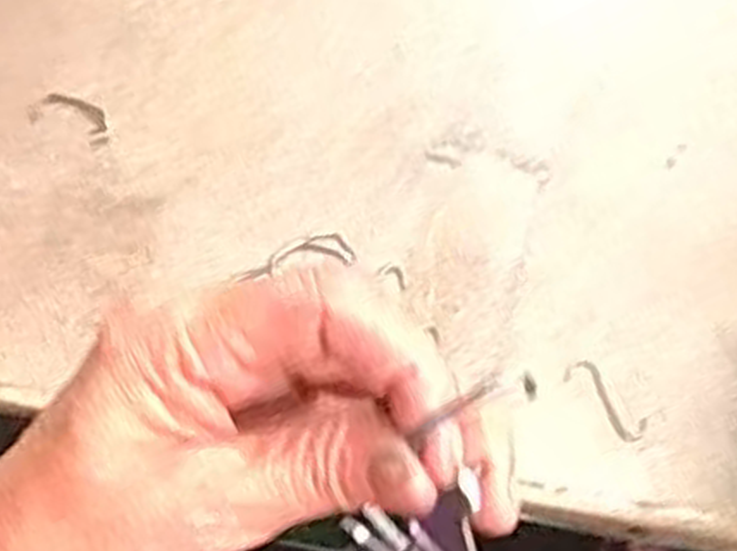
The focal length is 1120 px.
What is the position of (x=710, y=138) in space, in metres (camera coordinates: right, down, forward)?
(0.141, -0.056, 0.470)

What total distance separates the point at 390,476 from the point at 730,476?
0.837ft

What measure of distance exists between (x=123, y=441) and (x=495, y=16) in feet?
1.048

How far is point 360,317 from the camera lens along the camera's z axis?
210 millimetres

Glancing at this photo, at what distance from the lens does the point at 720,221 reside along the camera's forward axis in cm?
45.8

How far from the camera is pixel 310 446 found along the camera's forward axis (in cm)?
21.9

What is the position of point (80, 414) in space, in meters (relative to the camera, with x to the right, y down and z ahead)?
(-0.058, 0.028, 0.225)

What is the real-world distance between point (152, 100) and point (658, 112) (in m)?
0.210

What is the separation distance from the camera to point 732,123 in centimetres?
47.4

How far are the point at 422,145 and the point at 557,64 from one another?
0.223 ft

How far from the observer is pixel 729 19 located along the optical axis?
1.612 feet

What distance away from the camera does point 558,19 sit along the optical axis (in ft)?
1.611

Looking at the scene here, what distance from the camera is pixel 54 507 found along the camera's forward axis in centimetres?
22.4

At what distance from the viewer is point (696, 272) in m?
0.451

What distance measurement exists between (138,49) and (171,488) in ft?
0.984

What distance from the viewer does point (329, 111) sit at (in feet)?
1.550

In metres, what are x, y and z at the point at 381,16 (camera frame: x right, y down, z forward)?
(0.006, -0.108, 0.489)
